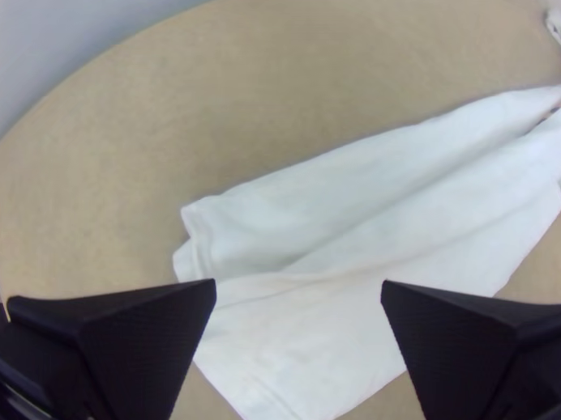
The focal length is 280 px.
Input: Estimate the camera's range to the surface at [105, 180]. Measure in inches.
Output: 8.3 inches
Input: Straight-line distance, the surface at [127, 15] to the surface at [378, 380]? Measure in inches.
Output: 17.7 inches
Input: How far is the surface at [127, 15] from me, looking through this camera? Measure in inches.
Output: 9.0 inches
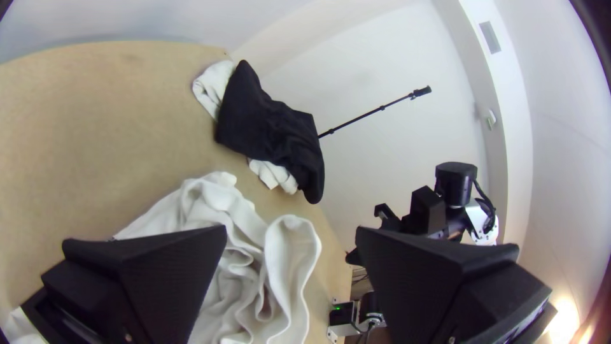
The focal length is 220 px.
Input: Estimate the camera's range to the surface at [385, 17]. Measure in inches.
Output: 47.3 inches
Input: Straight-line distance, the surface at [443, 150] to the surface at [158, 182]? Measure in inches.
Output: 79.5 inches
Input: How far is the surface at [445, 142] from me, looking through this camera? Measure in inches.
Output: 60.2 inches
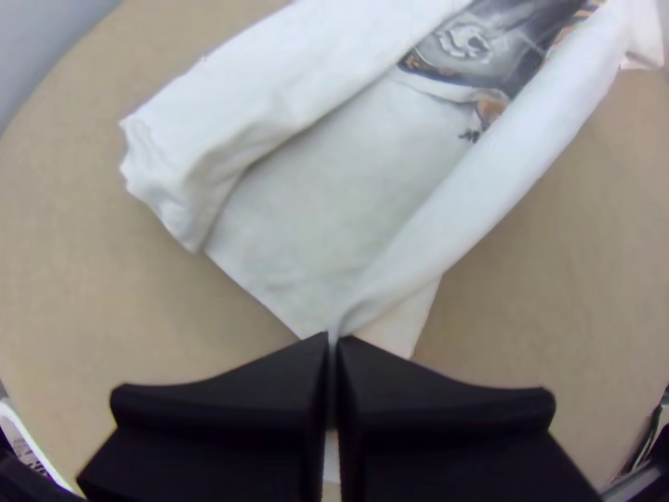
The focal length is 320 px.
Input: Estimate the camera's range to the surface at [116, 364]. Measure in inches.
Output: 6.9 inches
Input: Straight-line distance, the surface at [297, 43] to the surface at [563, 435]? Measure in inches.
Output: 13.9 inches
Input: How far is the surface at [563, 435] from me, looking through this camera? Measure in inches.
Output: 6.8 inches
